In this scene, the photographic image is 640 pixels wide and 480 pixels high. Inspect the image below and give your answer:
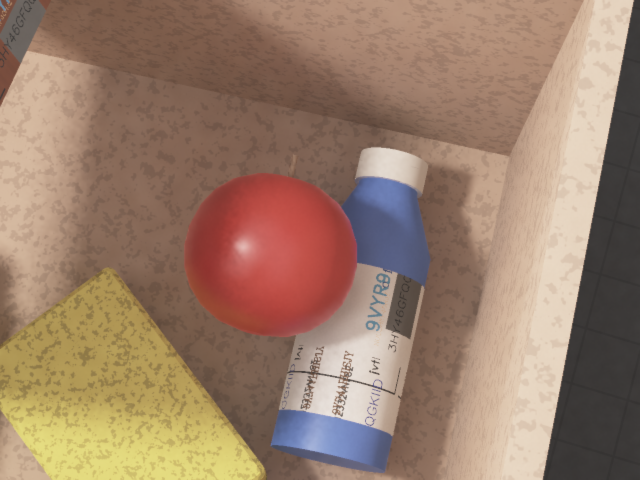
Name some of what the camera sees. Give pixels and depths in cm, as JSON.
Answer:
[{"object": "bottle", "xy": [365, 330], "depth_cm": 60.1}]

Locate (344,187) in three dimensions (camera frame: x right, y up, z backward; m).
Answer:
(0.011, 0.024, -0.665)

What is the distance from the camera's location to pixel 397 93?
2.037 feet

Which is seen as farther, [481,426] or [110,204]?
[110,204]

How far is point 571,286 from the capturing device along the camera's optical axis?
1.426 ft

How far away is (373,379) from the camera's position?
59.9 cm

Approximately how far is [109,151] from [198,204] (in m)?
0.048

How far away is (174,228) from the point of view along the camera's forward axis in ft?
2.167

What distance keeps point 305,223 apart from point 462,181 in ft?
0.426

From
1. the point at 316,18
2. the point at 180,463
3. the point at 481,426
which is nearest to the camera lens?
the point at 481,426

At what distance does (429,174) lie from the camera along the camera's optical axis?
2.189 ft

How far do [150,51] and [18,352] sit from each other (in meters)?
0.142

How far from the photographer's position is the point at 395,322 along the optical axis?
607 mm

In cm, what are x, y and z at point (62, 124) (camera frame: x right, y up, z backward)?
(-11.7, 5.3, -67.1)

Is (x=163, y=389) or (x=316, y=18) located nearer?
(x=316, y=18)

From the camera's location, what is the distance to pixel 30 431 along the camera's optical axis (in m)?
0.601

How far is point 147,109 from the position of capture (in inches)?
26.49

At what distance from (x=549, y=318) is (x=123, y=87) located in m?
0.304
